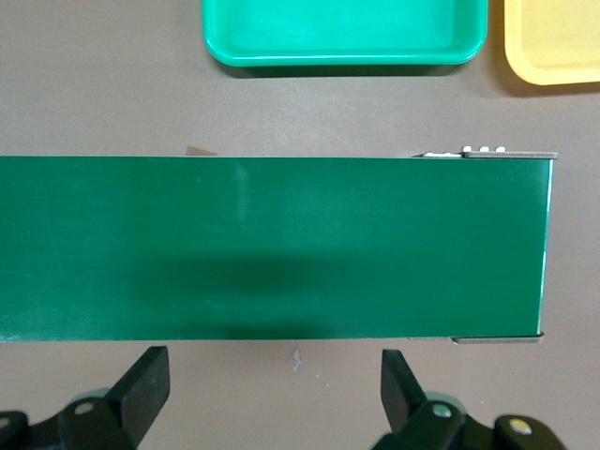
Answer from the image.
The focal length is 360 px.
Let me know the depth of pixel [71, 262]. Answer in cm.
28.6 cm.
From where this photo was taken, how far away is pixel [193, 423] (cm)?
Approximately 38.0 cm.
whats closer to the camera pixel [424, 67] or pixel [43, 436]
Pixel [43, 436], I think.
